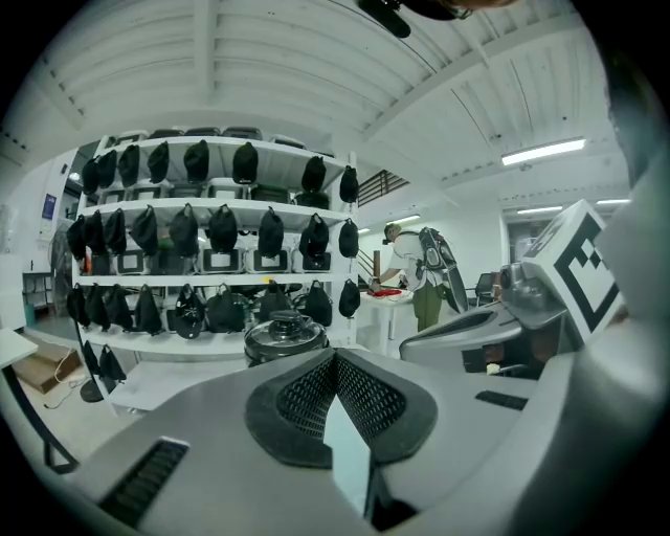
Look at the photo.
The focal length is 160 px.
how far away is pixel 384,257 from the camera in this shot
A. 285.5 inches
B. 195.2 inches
B.
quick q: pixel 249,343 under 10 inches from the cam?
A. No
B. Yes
A.
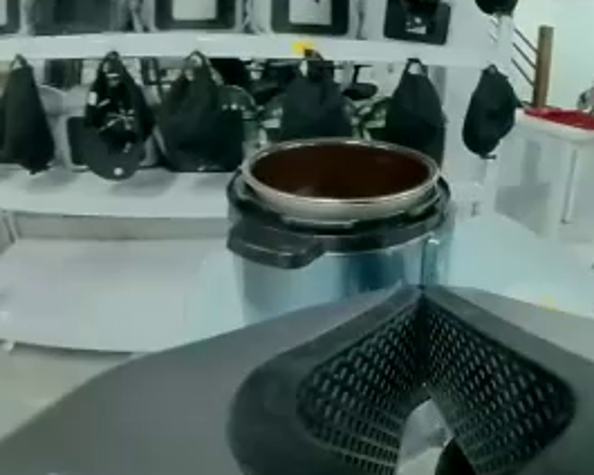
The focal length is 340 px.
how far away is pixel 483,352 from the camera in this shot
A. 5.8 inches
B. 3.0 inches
B.
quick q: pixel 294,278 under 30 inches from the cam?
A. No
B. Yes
B.
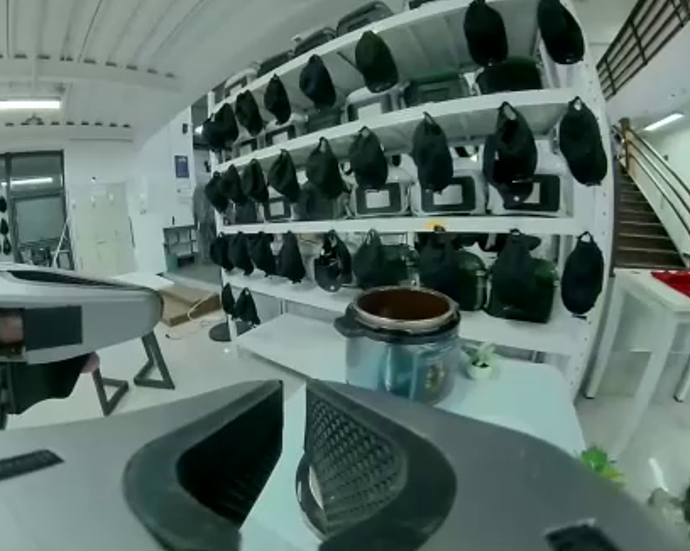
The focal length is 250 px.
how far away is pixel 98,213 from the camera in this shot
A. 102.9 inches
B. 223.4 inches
A.
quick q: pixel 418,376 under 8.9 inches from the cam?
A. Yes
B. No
B.
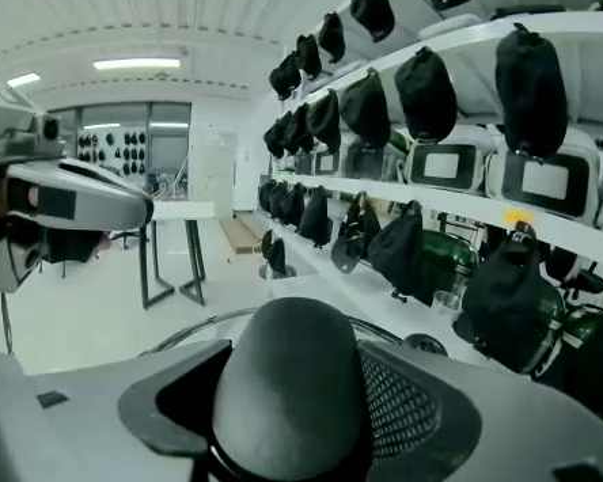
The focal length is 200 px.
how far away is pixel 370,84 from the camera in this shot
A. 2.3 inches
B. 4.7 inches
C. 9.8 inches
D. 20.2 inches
D.
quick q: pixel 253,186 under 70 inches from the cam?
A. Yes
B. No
B.
